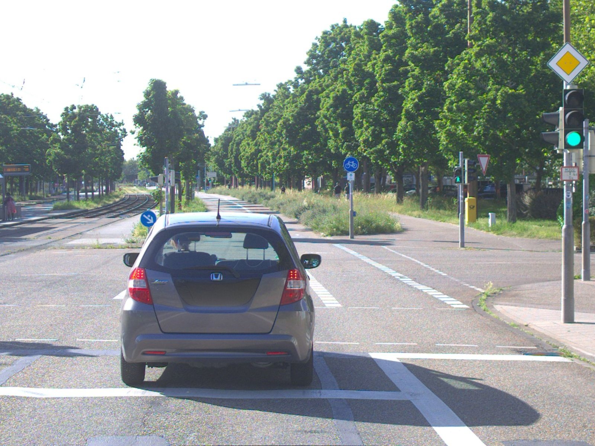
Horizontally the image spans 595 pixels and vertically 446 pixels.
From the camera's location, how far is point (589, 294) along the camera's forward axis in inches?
884

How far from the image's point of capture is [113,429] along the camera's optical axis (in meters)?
8.98

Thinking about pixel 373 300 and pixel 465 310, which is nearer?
pixel 465 310

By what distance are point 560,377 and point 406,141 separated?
6240cm

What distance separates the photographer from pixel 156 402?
33.4ft

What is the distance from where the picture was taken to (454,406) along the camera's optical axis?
33.5ft

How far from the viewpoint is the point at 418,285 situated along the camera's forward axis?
83.7 feet

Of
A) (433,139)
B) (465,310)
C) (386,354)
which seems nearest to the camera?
(386,354)

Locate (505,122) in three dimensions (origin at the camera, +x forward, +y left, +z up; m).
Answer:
(50.67, -8.26, 3.96)

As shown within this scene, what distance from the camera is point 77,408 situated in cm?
991

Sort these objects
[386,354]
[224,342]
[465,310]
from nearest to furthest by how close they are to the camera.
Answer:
[224,342] < [386,354] < [465,310]

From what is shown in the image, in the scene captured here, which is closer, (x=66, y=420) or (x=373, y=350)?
(x=66, y=420)

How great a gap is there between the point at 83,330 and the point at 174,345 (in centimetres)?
598

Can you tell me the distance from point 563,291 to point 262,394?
45.6 feet

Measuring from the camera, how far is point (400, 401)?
10534 millimetres

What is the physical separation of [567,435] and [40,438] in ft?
12.0

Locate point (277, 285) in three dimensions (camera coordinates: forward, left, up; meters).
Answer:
(10.32, 0.16, -0.51)

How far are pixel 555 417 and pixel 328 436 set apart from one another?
200 cm

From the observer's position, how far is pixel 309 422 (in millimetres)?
9254

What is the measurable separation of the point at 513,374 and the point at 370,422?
11.3 ft

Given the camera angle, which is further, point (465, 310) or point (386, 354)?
point (465, 310)

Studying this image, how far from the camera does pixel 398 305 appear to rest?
20704mm

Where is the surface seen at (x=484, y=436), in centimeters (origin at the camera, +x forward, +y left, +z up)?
(897, -131, -149)
